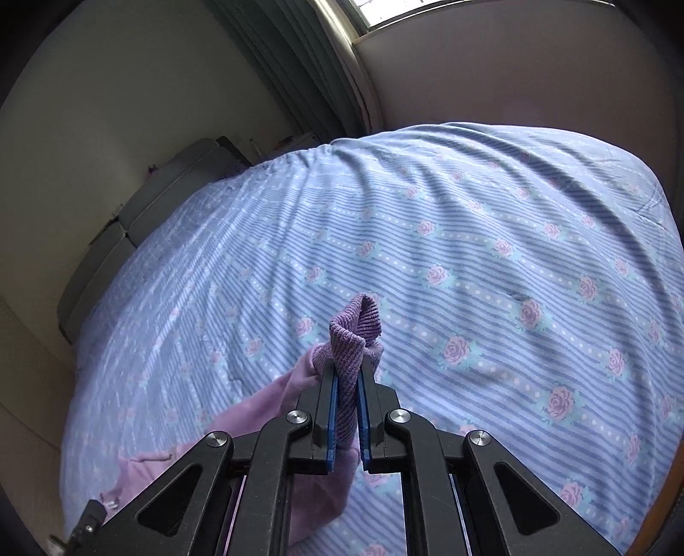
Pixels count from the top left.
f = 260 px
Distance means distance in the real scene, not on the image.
straight-line distance the spot at pixel (x=540, y=147) to the spot at pixel (x=307, y=315) - 0.398 meters
closer one (the spot at pixel (x=194, y=337), the spot at pixel (x=321, y=95)) - the spot at pixel (x=194, y=337)
d(the spot at pixel (x=296, y=387), the spot at pixel (x=321, y=95)) - 1.887 meters
the spot at pixel (x=296, y=387) depth estimate - 0.122 meters
